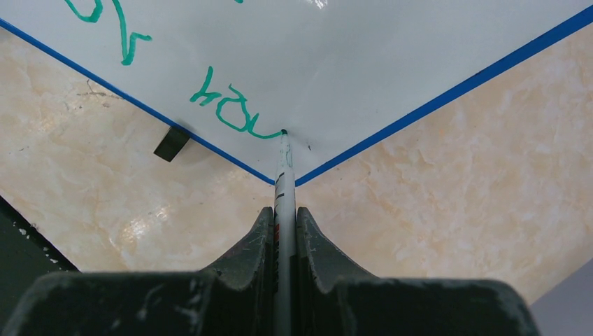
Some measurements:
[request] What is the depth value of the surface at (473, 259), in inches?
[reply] 14.1 in, roughly.
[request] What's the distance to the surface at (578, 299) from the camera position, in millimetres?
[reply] 437 mm.
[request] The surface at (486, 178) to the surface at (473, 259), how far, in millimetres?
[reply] Roughly 102 mm.
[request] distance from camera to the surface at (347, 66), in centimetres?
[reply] Around 13.6 cm.
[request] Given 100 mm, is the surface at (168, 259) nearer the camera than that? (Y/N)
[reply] N
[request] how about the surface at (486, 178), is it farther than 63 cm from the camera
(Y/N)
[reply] N
